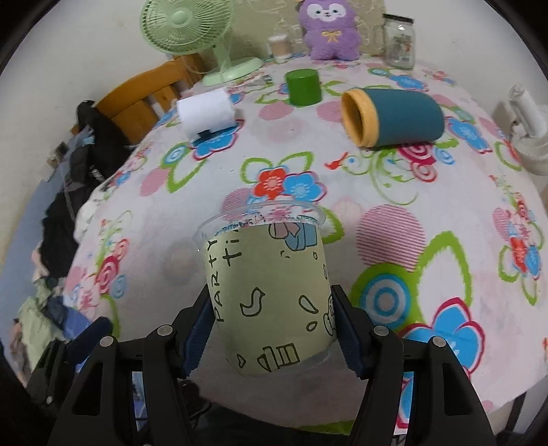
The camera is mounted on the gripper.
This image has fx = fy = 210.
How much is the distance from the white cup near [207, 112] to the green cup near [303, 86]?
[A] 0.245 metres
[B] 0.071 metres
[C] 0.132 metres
[C]

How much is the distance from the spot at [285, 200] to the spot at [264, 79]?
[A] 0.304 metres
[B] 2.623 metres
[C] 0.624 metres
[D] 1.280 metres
[A]

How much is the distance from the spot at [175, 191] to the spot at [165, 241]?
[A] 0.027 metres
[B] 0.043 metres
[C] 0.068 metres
[C]

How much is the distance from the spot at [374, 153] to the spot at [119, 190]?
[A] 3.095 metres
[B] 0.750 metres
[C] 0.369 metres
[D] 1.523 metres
[C]

